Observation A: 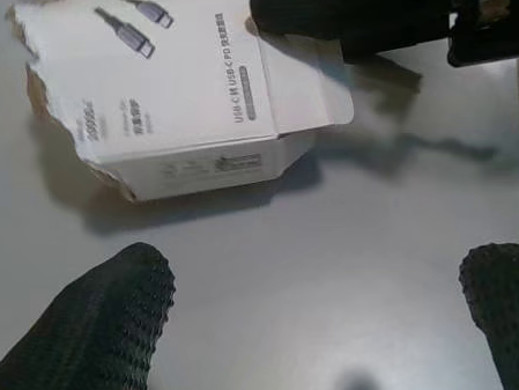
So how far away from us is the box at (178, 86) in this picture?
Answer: The distance from the camera to the box at (178, 86) is 16.6 centimeters.
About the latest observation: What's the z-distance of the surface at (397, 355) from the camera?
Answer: The surface at (397, 355) lies at roughly 15.4 centimeters from the camera.
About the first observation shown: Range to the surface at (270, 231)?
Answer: Looking through the camera, the surface at (270, 231) is about 18.1 centimeters away.
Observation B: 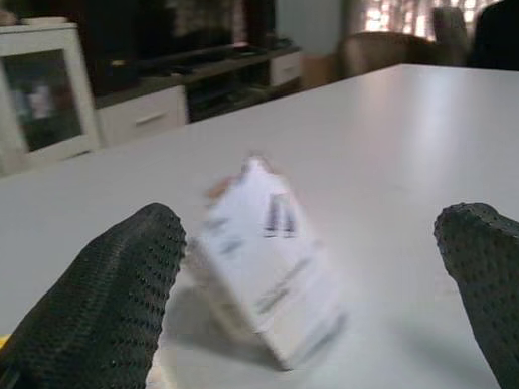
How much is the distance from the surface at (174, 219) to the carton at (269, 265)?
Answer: Taking depth into account, the surface at (174, 219) and the carton at (269, 265) are 15.9 centimeters apart.
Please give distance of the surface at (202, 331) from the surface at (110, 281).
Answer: Between the surface at (202, 331) and the surface at (110, 281), the distance is 20.8 centimeters.
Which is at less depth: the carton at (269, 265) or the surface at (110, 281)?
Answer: The carton at (269, 265) and the surface at (110, 281) differ in depth, and the closer of them is the surface at (110, 281).
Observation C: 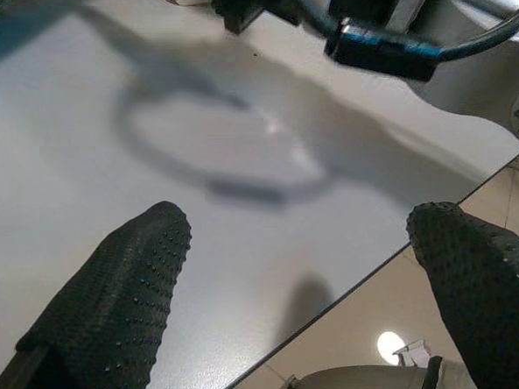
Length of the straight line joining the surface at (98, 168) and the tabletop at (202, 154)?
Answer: A string stretched from the surface at (98, 168) to the tabletop at (202, 154) would measure 4.7 centimeters.
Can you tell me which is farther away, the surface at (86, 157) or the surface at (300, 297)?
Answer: Ranking the surface at (86, 157) and the surface at (300, 297) by depth, the farther comes out as the surface at (86, 157).
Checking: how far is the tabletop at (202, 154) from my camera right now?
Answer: The camera sees the tabletop at (202, 154) at a depth of 17.4 centimeters.
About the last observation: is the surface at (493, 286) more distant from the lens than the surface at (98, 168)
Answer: No
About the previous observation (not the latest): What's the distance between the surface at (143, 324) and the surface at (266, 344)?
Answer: The vector from the surface at (143, 324) to the surface at (266, 344) has a length of 17.7 centimeters.
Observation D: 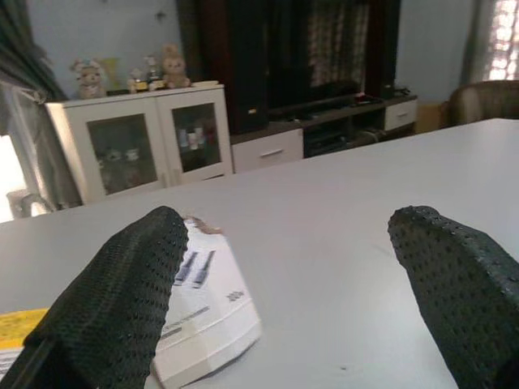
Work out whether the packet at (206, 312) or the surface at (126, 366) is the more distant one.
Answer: Comparing how far the packet at (206, 312) and the surface at (126, 366) are from the camera, the farther is the packet at (206, 312).
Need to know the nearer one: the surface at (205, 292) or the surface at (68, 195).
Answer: Between the surface at (205, 292) and the surface at (68, 195), the one more in the foreground is the surface at (205, 292).
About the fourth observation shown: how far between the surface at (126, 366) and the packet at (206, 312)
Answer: In the real scene, the surface at (126, 366) and the packet at (206, 312) are separated by 21.0 centimeters, point to point.
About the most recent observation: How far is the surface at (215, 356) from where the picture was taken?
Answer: The distance between the lens and the surface at (215, 356) is 25.4 centimeters.
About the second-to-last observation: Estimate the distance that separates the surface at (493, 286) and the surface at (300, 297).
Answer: The surface at (493, 286) and the surface at (300, 297) sit about 8.1 centimeters from each other.
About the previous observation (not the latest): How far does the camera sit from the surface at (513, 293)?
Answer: From where the picture was taken, the surface at (513, 293) is about 6.3 centimeters away.
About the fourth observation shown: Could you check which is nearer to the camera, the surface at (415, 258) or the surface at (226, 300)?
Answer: Comparing how far the surface at (415, 258) and the surface at (226, 300) are from the camera, the nearer is the surface at (415, 258).
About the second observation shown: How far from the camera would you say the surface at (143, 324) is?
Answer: The z-distance from the camera to the surface at (143, 324) is 7.8 centimeters.
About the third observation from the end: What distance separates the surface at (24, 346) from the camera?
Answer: The surface at (24, 346) sits 5.9 centimeters from the camera.
